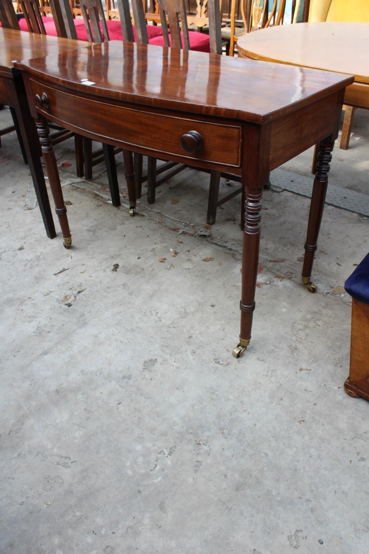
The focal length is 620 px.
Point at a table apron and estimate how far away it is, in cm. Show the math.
Pixel: (143, 127)
Opposite edges: (28, 99), (239, 152)
Span in pixels = sqrt((239 - 28)^2 + (152 - 99)^2) = 218 px
True span ≈ 69.0 cm
Depth = focal length * true span / span in pixels = 620 * 69.0 / 218 = 196.2 cm
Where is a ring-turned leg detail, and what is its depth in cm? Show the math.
Pixel: (249, 265)
Opposite edges: (239, 356), (255, 189)
Span in pixels = sqrt((255 - 239)^2 + (356 - 189)^2) = 168 px
True span ≈ 53.8 cm
Depth = focal length * true span / span in pixels = 620 * 53.8 / 168 = 198.5 cm
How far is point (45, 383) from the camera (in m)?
2.140
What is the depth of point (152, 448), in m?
1.919
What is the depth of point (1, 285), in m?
2.598
